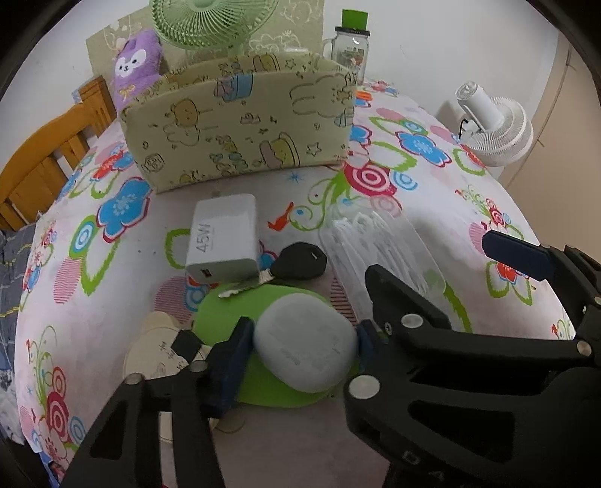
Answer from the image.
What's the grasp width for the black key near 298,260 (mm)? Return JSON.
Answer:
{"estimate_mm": 37}
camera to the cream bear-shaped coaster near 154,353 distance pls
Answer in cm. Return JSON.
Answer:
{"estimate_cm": 11}
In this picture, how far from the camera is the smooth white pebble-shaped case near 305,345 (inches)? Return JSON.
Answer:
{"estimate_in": 4}
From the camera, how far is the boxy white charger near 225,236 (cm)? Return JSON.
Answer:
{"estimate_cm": 14}
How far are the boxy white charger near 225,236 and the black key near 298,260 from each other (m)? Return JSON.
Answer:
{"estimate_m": 0.05}
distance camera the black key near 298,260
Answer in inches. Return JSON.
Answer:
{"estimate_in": 6}
